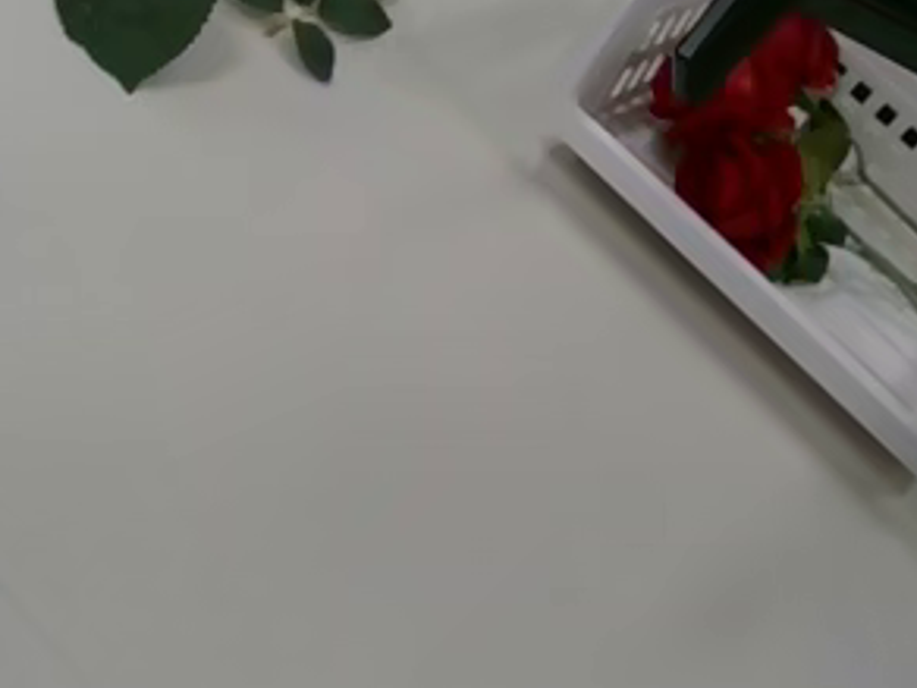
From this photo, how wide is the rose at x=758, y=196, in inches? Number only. 3.3
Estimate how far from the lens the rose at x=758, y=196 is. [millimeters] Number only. 757
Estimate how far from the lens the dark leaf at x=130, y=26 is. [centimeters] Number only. 64.6
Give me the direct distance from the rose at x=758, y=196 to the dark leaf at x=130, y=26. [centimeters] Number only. 37.9
